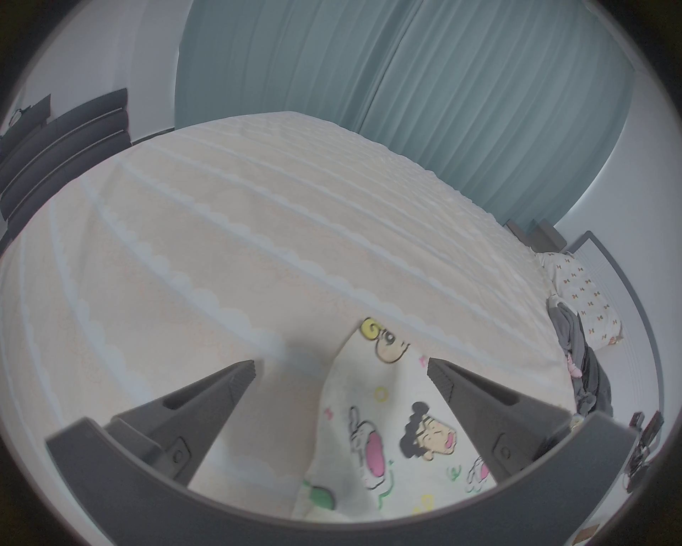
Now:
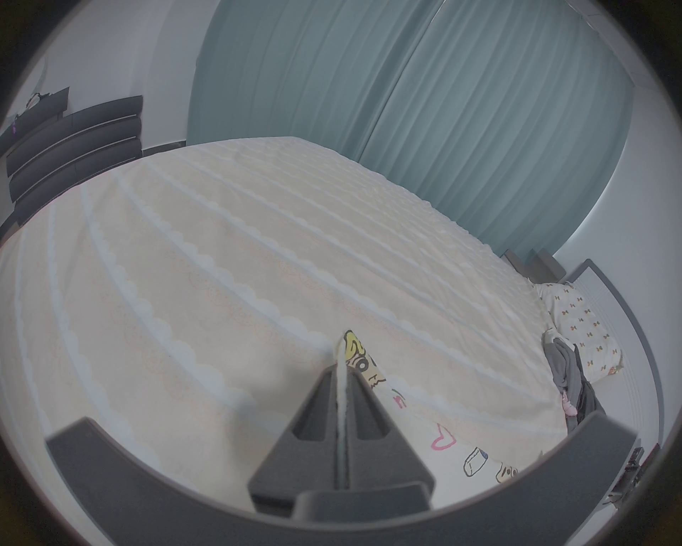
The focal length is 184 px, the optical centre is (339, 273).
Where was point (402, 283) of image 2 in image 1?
[424, 245]
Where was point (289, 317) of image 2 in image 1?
[335, 276]
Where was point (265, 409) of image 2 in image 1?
[329, 363]
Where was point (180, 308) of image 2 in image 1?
[223, 275]
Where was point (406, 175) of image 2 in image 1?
[407, 145]
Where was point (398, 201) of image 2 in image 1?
[405, 171]
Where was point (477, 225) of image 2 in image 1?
[480, 195]
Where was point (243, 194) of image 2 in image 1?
[260, 165]
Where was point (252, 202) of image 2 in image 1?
[271, 173]
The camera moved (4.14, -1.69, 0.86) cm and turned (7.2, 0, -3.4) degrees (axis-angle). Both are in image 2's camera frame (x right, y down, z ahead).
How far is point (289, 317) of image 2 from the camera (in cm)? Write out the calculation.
Same point in image 1: (335, 276)
Lens distortion: small
With the camera's turn undone = (335, 276) rotated by (-7.2, 0, 3.4) degrees = (334, 299)
Disparity in x = 334 - 289 = 45 px
Pixels from centre = 334 - 339 = -5 px
Depth = (focal length * move right - pixels from centre * move ahead) / disparity = (184 * 4.14 - (-5) * 0.86) / 45 = (761.76 - (-4.3)) / 45 = 766.06 / 45 = 17.0 cm
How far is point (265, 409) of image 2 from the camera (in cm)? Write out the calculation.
Same point in image 1: (329, 363)
Lens distortion: too large to triangulate
Depth: about 10.7 cm
